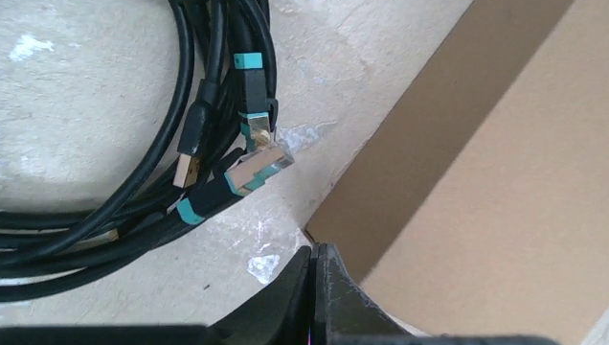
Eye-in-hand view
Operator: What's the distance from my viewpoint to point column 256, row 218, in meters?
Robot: 0.203
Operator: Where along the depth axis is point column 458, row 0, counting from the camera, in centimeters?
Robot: 20.3
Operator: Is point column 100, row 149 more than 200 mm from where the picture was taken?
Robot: No
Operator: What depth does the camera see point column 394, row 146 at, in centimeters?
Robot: 19.5
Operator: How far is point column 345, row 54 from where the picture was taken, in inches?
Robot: 7.5
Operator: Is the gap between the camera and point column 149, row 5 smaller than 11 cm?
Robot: No
